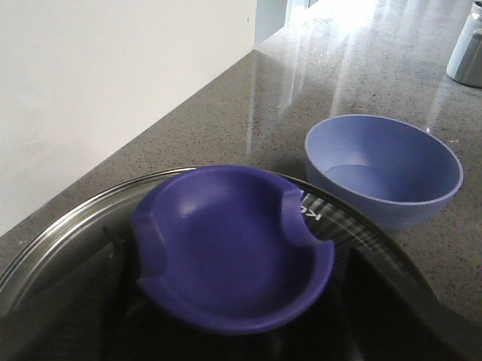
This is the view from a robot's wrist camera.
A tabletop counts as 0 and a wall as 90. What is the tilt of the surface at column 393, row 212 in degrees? 72
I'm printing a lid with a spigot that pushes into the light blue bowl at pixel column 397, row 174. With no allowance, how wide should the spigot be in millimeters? 138
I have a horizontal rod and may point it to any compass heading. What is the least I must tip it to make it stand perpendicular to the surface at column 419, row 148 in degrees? 18
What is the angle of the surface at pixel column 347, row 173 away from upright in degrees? 84
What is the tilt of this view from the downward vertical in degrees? 50
